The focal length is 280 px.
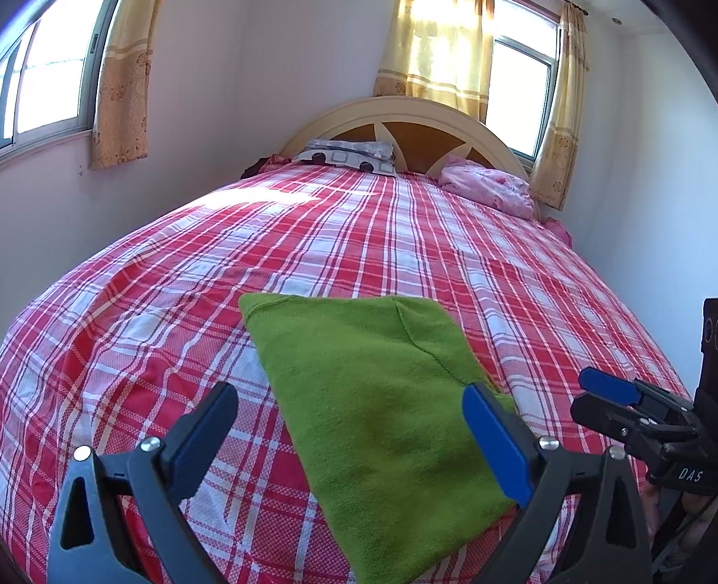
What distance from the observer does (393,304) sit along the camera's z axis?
30.3 cm

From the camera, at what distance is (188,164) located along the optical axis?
4.432 feet

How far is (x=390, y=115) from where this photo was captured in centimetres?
153.9

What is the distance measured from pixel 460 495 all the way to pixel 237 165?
7.207ft

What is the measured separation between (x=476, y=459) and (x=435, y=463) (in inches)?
1.24

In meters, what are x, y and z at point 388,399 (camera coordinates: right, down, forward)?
(0.022, 0.077, 0.191)

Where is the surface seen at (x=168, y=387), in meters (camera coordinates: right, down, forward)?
(-0.173, 0.085, 0.201)

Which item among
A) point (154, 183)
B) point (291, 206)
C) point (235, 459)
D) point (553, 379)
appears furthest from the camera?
point (154, 183)

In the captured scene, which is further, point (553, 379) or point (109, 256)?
point (109, 256)

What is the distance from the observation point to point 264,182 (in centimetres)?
89.9

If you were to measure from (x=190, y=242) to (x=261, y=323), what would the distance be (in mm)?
308

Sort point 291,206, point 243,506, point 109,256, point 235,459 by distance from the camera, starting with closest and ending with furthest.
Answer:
1. point 243,506
2. point 235,459
3. point 109,256
4. point 291,206

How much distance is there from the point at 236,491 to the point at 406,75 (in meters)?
2.012

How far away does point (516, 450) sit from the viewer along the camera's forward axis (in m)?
0.064

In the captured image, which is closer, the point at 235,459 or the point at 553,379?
the point at 235,459

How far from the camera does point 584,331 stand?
1.405 ft

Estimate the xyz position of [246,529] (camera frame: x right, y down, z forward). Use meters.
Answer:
(-0.073, 0.156, 0.124)

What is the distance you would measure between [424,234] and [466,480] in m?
0.586

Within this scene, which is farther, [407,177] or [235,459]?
[407,177]

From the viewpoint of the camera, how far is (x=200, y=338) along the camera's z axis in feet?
0.865

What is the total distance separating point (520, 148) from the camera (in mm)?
1615

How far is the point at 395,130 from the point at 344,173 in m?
0.628

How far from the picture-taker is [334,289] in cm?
38.8
